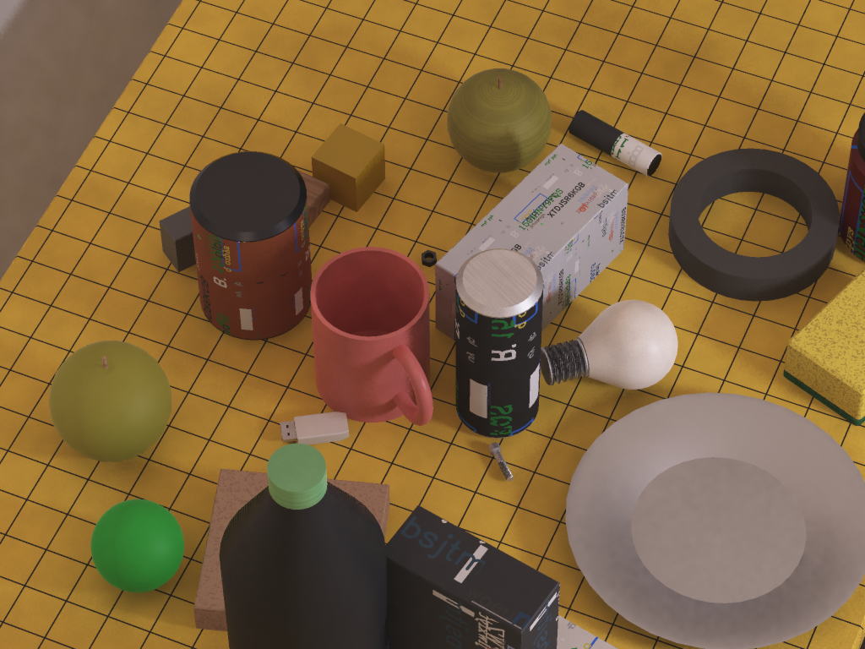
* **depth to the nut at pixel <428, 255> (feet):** 6.7
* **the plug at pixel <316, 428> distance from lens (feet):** 6.3
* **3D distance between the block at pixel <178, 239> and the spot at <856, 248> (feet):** 1.5
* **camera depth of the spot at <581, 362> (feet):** 6.3
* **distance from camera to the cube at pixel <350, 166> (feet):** 6.7
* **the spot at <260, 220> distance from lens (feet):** 6.3
